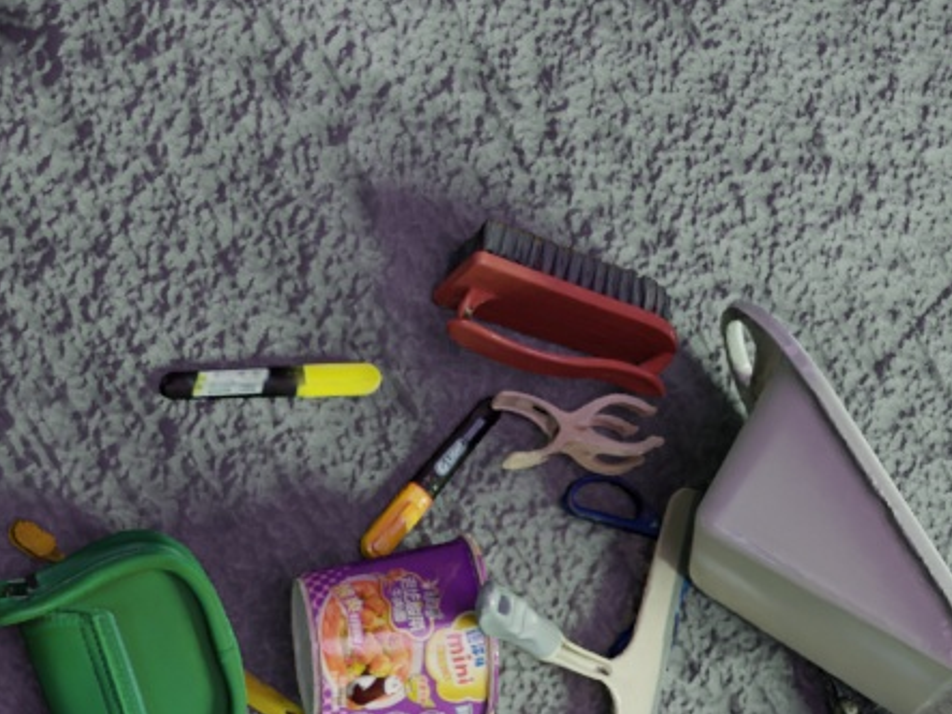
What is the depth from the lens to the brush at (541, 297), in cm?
114.6
